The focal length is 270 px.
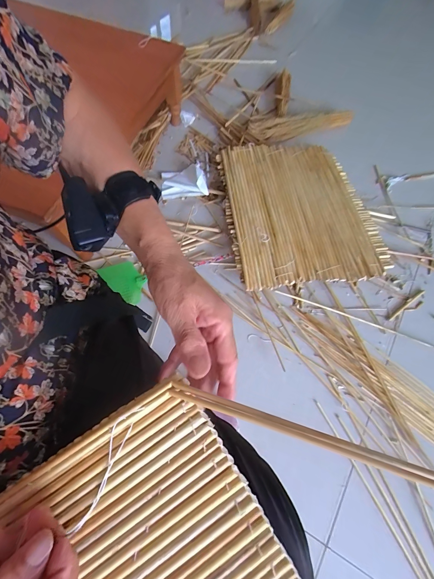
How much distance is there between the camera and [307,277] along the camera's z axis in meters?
0.712

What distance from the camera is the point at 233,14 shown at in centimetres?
105.3

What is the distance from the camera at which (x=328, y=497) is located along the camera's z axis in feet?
1.882

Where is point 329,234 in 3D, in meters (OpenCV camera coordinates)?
(0.318, -0.157, 0.761)

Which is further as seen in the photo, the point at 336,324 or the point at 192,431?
the point at 336,324

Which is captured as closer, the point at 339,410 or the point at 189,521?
the point at 189,521

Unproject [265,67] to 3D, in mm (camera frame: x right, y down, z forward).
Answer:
(181, -822, 993)

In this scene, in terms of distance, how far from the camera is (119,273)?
0.719m

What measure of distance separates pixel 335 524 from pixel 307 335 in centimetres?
39.1

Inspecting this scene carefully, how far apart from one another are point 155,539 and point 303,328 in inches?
23.02

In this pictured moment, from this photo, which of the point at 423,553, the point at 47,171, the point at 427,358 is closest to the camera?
the point at 47,171

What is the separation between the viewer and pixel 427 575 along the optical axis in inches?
20.74

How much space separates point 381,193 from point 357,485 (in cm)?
82.8

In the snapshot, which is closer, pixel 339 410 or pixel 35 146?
pixel 35 146

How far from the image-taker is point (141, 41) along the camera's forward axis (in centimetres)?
73.5

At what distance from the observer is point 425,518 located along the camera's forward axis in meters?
0.559

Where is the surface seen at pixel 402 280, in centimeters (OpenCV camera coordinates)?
(53.3, -2.5, 77.1)

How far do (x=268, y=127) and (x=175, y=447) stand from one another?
938 millimetres

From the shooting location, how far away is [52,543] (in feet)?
0.554

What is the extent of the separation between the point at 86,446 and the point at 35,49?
0.329 meters

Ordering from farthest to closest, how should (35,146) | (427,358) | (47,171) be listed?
(427,358) > (47,171) > (35,146)

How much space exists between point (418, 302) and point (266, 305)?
0.431 metres

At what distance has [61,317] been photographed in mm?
284
